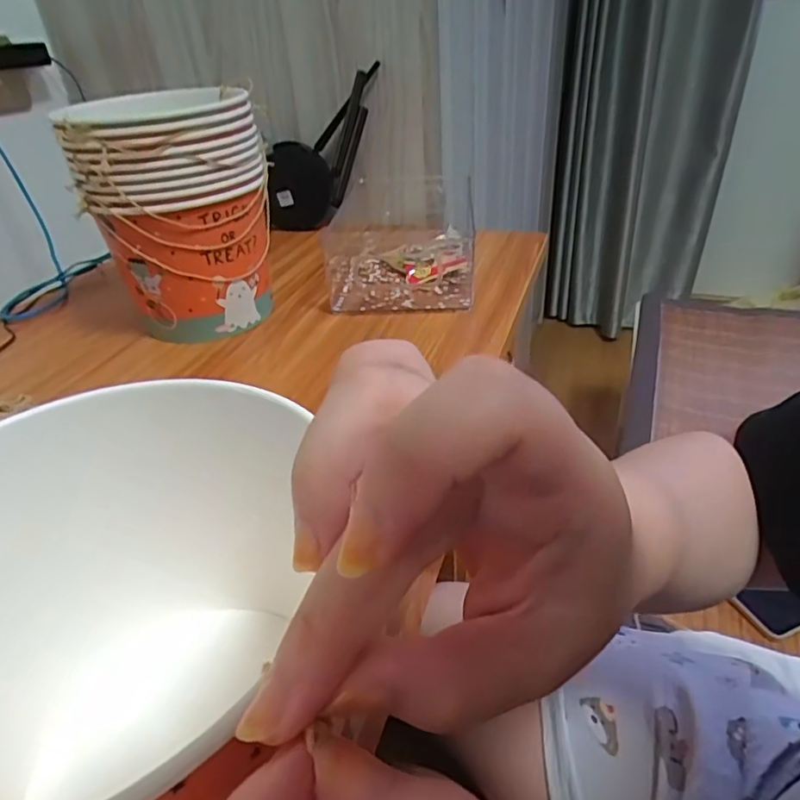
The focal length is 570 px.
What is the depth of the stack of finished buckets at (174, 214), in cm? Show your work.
Edge pixels: (172, 89), (172, 342)
Real span ≈ 24.1 cm
Apparent span = 342 - 89 = 253 px
Distance = focal length × real span / apparent span = 570 × 24.1 / 253 = 54.3 cm
